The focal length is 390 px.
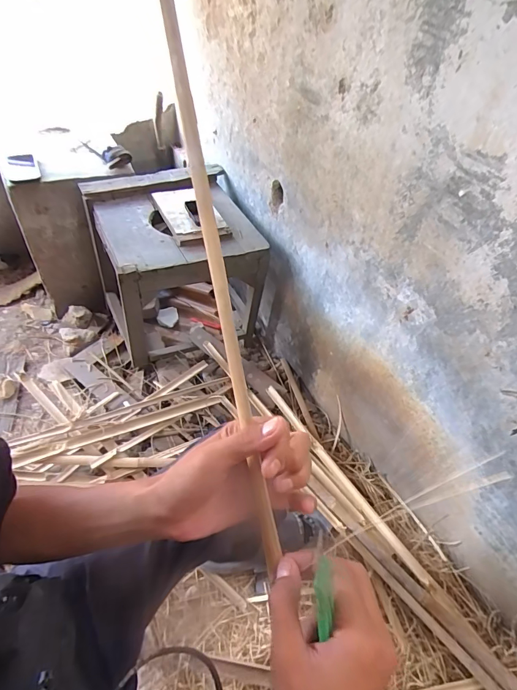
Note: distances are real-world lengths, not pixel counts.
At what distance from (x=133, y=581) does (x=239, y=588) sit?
0.49m

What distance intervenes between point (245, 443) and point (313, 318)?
863 millimetres

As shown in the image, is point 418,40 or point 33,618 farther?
point 418,40

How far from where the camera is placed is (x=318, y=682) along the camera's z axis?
0.834 feet

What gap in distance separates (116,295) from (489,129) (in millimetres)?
1162

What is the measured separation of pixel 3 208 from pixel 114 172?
1.514ft

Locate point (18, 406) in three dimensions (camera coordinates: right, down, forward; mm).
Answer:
(-704, 180, 1127)

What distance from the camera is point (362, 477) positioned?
1062mm

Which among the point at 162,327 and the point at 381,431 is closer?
the point at 381,431

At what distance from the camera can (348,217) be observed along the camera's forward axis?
2.848 ft

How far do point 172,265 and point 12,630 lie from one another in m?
0.81

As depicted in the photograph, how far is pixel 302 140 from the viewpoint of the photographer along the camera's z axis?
910 millimetres

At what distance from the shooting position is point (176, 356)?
1279mm

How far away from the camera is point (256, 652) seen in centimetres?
76.5

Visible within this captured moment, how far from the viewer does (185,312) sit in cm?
150.1

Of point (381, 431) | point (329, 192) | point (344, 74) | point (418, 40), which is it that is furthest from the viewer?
point (381, 431)

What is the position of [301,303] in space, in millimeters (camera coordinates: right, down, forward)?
(127, -125, 1148)

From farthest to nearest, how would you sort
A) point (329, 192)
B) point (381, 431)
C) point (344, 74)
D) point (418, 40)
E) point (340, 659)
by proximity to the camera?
point (381, 431), point (329, 192), point (344, 74), point (418, 40), point (340, 659)

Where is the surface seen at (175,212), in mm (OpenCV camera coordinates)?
(-239, -380, 1108)

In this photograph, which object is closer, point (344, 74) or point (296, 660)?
point (296, 660)

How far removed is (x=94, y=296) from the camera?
1365 mm

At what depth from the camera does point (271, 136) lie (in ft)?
3.35

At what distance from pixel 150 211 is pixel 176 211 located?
0.08 metres
